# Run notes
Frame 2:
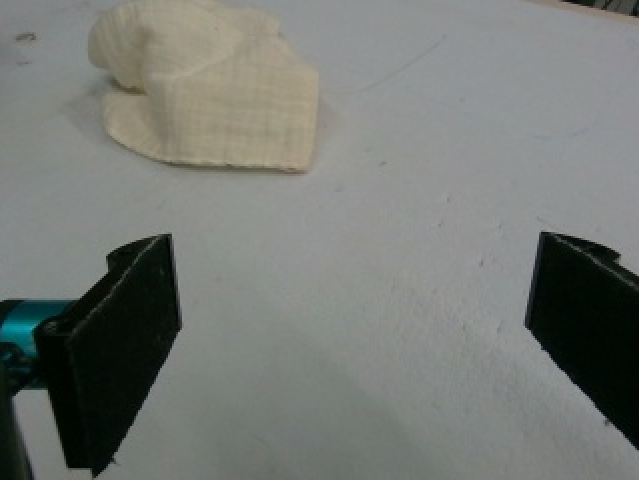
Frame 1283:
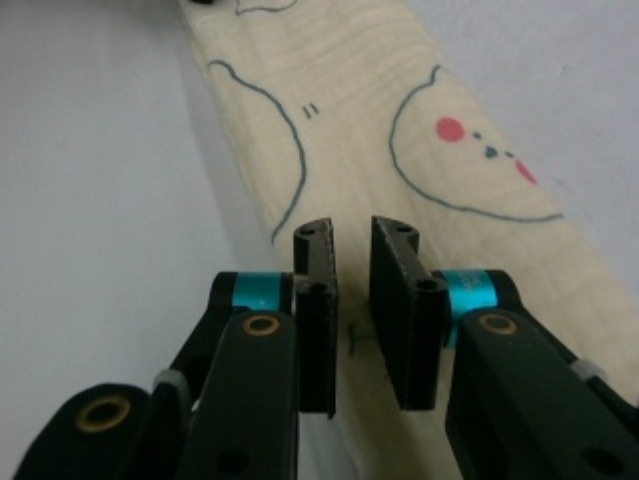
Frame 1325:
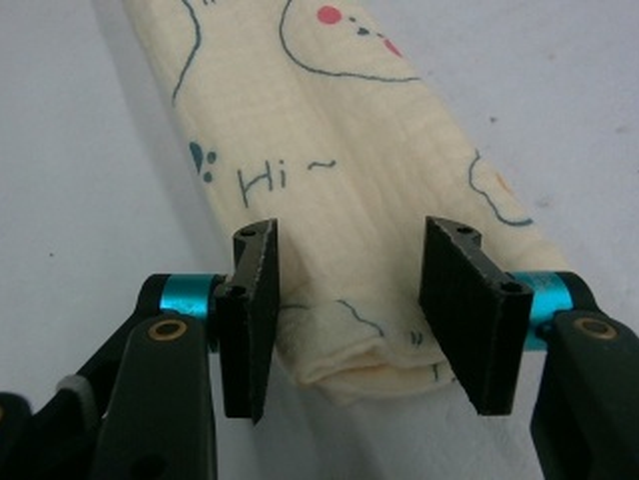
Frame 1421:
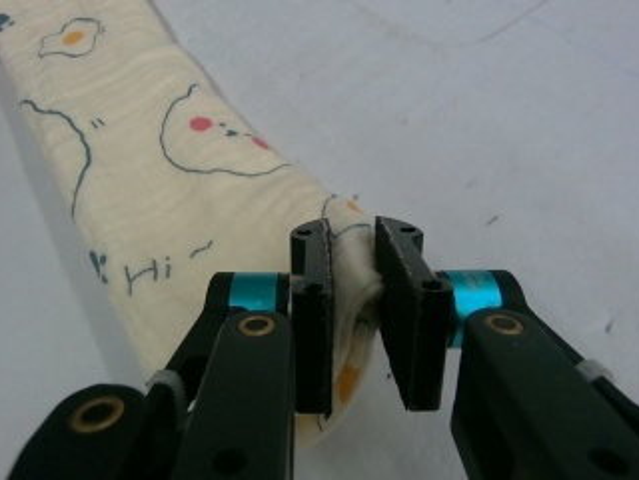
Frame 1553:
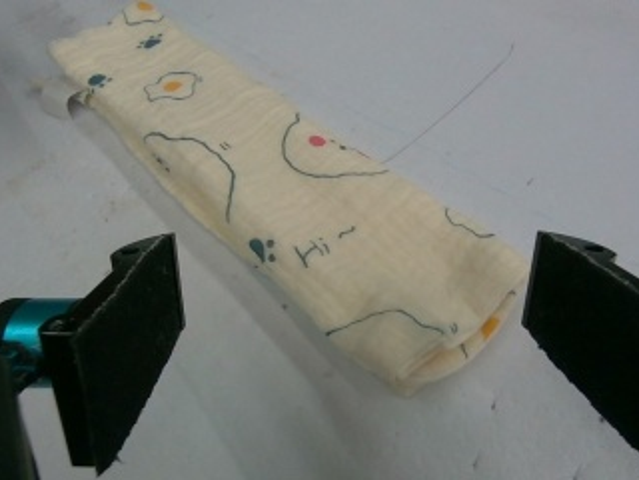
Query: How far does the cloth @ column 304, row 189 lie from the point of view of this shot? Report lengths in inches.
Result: 7.1 inches
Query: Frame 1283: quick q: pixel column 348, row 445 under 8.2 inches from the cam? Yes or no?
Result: yes
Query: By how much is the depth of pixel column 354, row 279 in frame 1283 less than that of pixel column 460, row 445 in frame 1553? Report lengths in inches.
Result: 1.4 inches
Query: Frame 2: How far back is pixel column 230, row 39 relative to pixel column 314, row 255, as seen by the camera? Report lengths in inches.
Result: 2.6 inches
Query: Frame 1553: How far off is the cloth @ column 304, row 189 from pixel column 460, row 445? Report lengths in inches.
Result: 4.2 inches
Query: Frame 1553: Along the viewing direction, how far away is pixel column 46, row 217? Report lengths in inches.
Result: 8.6 inches
